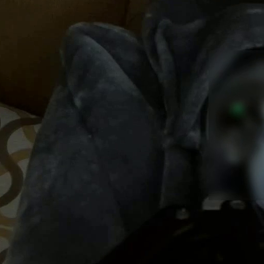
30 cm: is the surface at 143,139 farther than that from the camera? Nope.
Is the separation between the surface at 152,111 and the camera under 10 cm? Nope.
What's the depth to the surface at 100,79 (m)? 0.258 m.
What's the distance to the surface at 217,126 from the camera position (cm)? 18.2 cm.
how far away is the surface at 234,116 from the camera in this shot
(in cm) 17.5 cm.
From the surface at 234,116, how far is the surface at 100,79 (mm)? 111 mm.
